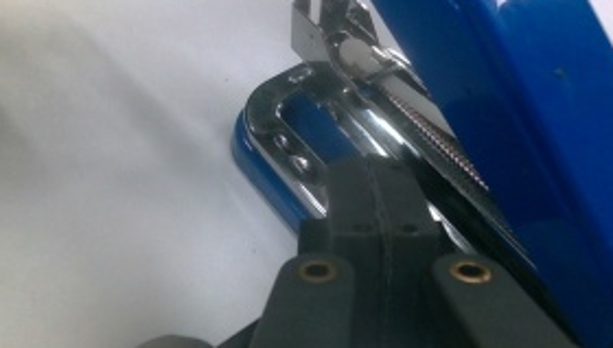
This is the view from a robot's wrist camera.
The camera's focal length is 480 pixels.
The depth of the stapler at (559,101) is 68 millimeters.
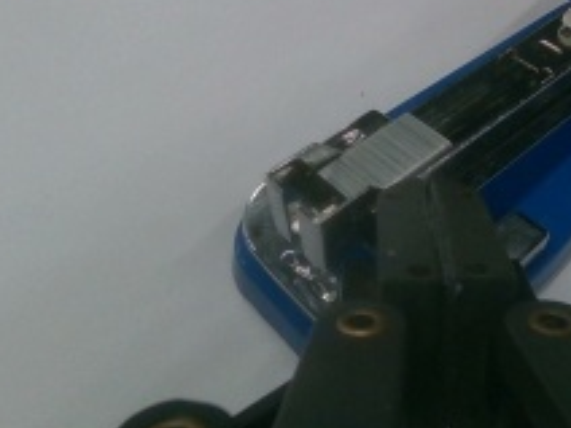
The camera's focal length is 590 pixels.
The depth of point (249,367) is 123 millimeters.
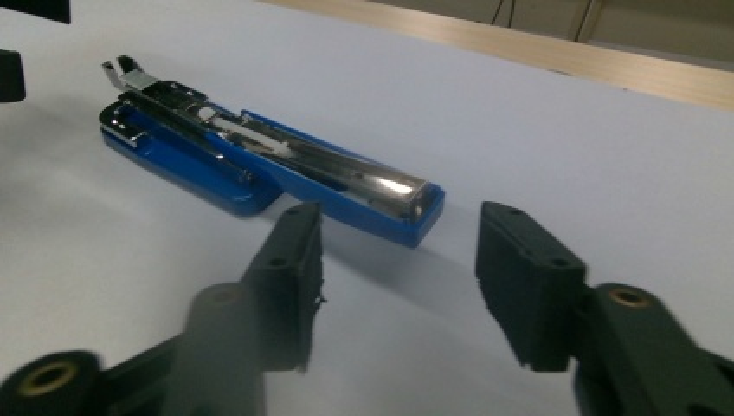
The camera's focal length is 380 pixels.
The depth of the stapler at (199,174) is 191 millimeters.
